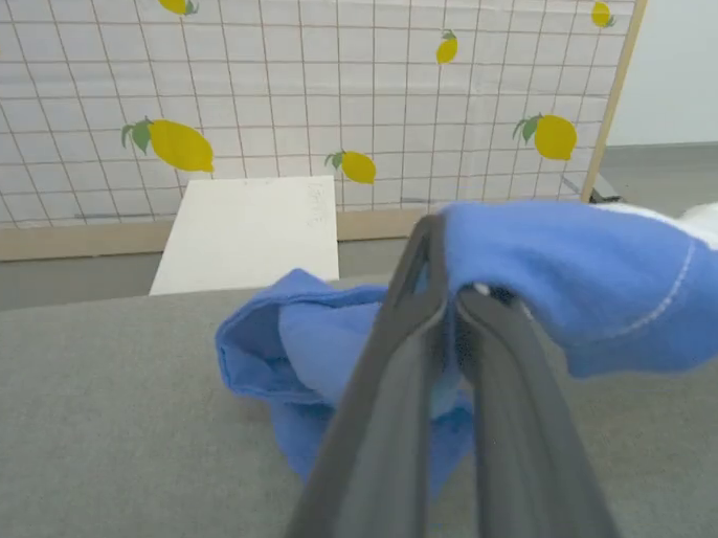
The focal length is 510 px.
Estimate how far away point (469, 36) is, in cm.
75.0
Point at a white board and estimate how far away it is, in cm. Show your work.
Location: (254, 225)
Endpoints: (169, 237), (335, 229)
Apparent span = sqrt((335 - 169)^2 + (237 - 229)^2) = 166 px
Physical span: about 22.2 cm
Depth = focal length * physical span / apparent span = 510 * 22.2 / 166 = 68.2 cm
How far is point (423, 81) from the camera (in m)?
0.776
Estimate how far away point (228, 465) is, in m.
0.233
